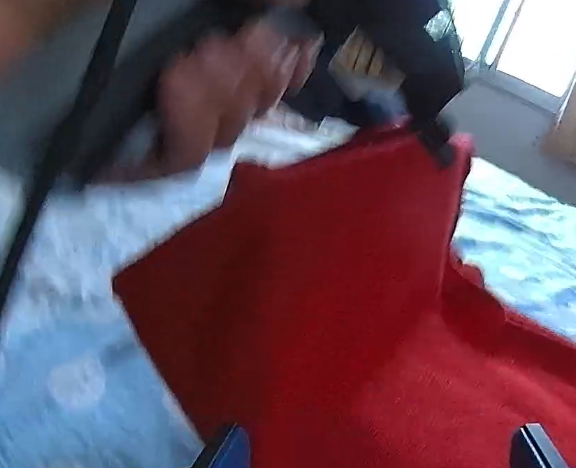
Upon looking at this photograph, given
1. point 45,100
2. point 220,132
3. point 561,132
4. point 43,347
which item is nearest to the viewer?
point 45,100

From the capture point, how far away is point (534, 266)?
47.2 cm

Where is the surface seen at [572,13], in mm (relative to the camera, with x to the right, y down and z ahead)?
(1312, -1206, 1615)

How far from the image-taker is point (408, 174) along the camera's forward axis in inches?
7.87

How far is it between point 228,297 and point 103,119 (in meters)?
0.080

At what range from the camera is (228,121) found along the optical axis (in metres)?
0.121

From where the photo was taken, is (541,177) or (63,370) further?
(541,177)

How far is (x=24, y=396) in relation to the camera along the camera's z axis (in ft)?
0.518

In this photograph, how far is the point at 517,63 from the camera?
183.0 cm

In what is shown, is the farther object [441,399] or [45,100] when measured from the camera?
[441,399]

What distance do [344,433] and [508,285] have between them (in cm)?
30.2

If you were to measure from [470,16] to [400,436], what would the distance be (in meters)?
2.307

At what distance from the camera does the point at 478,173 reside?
94.8cm

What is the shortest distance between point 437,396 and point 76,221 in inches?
10.88

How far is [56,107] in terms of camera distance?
0.085 metres

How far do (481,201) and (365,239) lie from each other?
59.8 centimetres

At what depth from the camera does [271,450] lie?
0.155 metres

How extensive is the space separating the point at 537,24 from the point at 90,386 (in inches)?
91.93

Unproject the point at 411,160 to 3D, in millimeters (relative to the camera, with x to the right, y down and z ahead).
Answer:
(58, -37, 201)

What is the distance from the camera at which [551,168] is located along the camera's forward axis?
1.743 meters

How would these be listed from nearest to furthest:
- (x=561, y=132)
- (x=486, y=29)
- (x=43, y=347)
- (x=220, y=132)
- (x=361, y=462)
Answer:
(x=220, y=132) → (x=361, y=462) → (x=43, y=347) → (x=561, y=132) → (x=486, y=29)

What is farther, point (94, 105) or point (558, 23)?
point (558, 23)

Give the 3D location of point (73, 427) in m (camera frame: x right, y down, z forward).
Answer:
(-0.095, 0.074, 0.152)
